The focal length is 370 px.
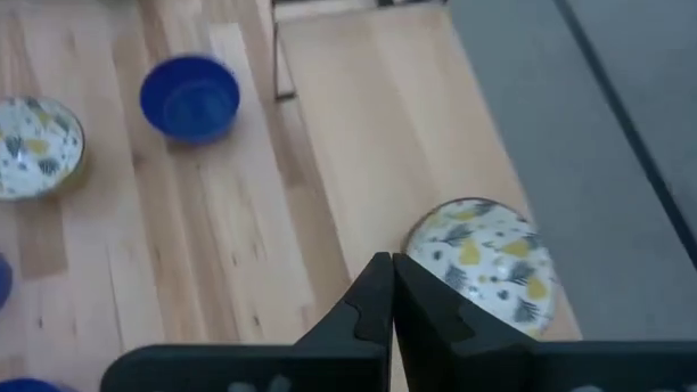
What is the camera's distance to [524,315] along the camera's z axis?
28.0cm

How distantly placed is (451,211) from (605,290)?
1.329 m

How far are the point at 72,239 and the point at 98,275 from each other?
0.179 feet

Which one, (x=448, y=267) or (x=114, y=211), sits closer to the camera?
(x=448, y=267)

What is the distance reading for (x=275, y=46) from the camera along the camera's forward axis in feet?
1.634

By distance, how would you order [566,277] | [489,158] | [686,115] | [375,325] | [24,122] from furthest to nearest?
[686,115]
[566,277]
[24,122]
[489,158]
[375,325]

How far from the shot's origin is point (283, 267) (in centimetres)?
46.5

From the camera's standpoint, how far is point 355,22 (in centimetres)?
40.7

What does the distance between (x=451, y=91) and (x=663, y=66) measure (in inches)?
64.35

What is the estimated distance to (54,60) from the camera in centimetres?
50.3

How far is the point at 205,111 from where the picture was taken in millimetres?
511

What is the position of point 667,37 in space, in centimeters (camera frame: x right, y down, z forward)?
(129.0, -64.1, 145.9)

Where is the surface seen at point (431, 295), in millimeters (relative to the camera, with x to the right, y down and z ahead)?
(17, 21, 76)

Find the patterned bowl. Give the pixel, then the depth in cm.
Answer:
[481,264], 31.5 cm

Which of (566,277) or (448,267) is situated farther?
(566,277)

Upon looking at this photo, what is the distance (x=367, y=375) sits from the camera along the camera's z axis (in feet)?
0.117

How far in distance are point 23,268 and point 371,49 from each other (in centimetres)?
46.5

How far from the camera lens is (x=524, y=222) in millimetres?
288
